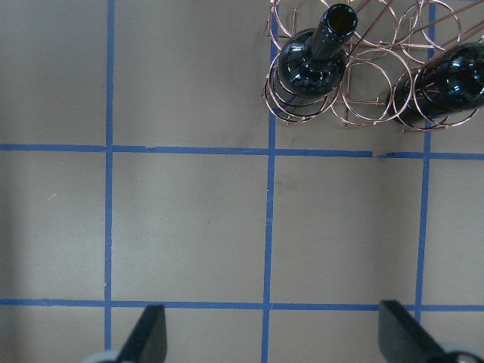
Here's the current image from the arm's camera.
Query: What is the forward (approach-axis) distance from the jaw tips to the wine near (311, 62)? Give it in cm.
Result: I'd say 19.5 centimetres.
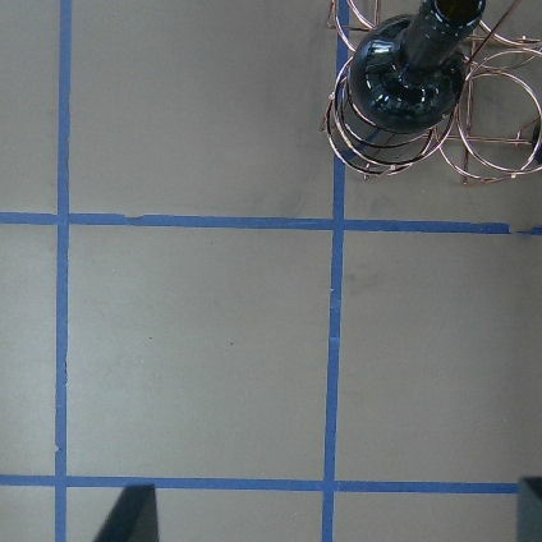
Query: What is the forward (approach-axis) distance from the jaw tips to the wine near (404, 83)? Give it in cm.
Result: I'd say 20.0 centimetres.
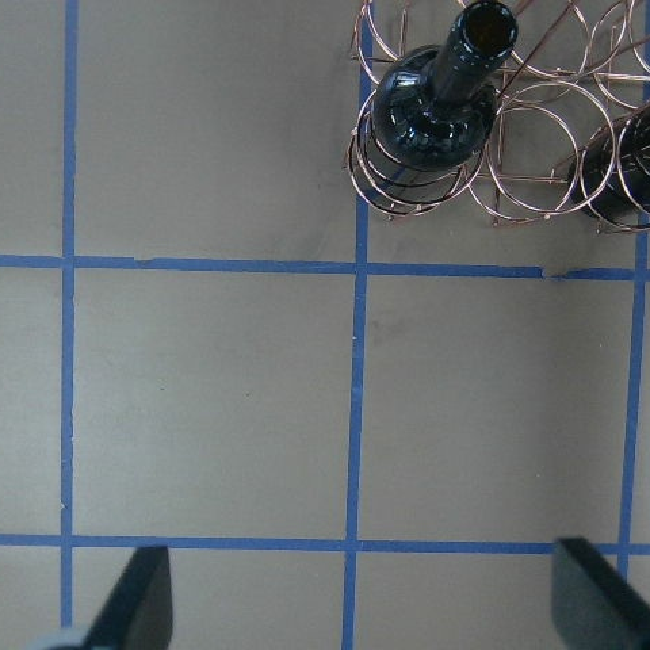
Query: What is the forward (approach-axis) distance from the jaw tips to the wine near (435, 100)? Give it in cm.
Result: I'd say 18.9 centimetres.
